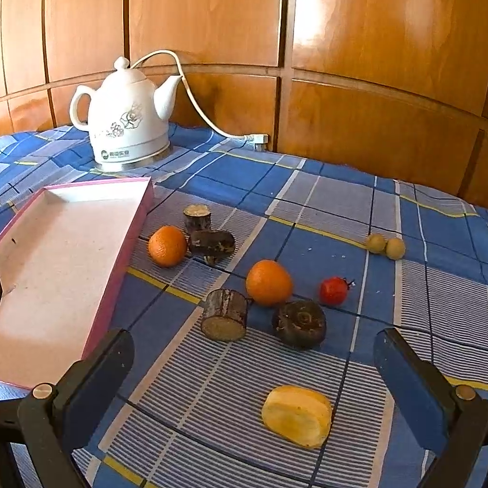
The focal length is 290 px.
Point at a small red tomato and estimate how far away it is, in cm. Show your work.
Location: (334, 290)
Endpoints: (319, 284), (347, 297)
Span in the image = √((347 - 319)² + (297 - 284)²) = 31 px
Actual span ≈ 2.8 cm
Depth = focal length · actual span / span in the image = 290 · 2.8 / 31 = 26.2 cm
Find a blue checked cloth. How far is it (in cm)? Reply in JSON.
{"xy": [449, 291], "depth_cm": 27.5}
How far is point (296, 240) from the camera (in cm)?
33.3
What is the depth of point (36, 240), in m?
0.300
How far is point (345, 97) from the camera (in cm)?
45.7
